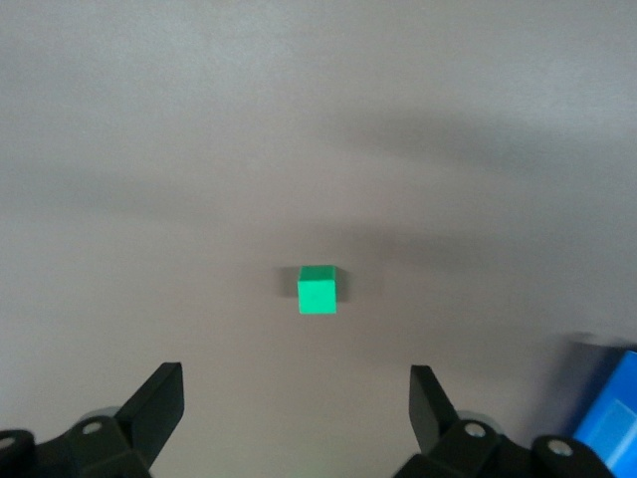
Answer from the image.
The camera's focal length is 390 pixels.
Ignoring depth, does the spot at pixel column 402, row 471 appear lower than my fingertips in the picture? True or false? True.
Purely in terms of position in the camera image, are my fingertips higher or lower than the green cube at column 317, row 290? Lower.
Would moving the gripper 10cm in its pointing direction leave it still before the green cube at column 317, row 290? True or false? True.
